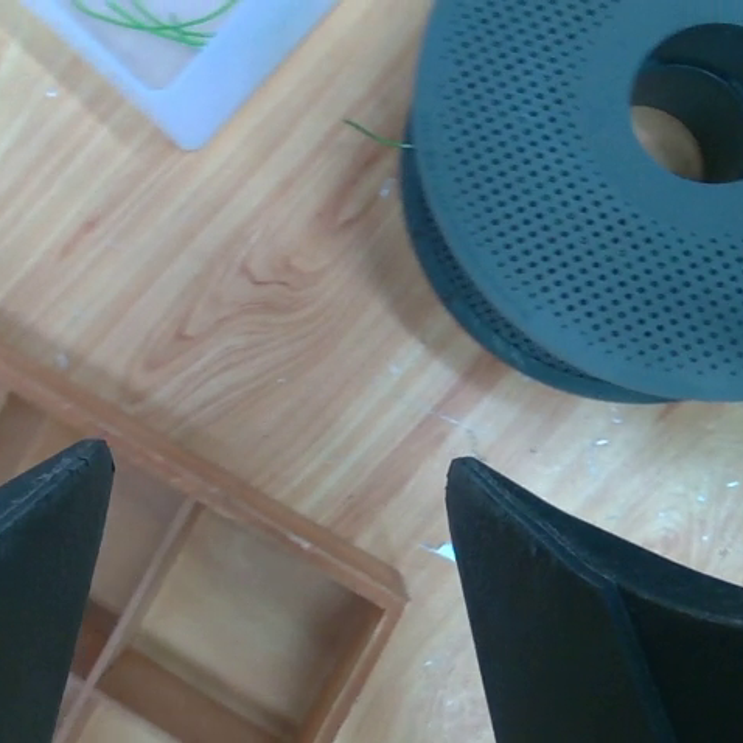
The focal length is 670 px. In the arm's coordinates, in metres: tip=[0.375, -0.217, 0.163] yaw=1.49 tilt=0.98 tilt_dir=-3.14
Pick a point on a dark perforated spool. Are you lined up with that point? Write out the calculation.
Dark perforated spool: at (706, 291)
Going straight down, the gripper lands at: (324, 456)
Offset right in the image ≈ 0.130 m
Offset up in the image ≈ 0.056 m
Image right, in the arm's axes = (cos(yaw), sin(yaw)) = (cos(1.49), sin(1.49)) = (0.081, 0.997)
Image up, in the arm's axes = (-sin(yaw), cos(yaw)) = (-0.997, 0.081)
Move = offset right · image right + offset up · image up = 0.130 · (0.081, 0.997) + 0.056 · (-0.997, 0.081) = (-0.045, 0.134) m
New position = tip + move = (0.375, -0.217) + (-0.045, 0.134) = (0.330, -0.083) m
Distance to move = √((-0.045)² + 0.134²) = 0.141 m
Lined up (within 0.02 m)? 0.141 ≥ 0.02, so no
